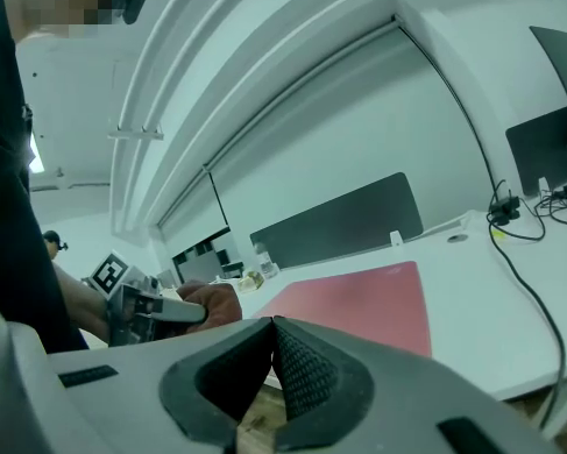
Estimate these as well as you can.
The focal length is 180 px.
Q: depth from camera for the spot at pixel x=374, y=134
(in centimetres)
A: The spot at pixel x=374, y=134 sits about 79.2 cm away.
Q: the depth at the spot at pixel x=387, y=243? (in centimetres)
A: Approximately 62.4 cm.
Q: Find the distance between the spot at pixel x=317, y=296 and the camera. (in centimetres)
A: 48.6 cm, roughly.
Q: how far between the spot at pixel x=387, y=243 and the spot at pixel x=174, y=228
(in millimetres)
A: About 2530 mm.
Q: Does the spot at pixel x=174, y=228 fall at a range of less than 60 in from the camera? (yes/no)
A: No.
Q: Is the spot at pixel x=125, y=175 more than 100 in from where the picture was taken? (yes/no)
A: No.
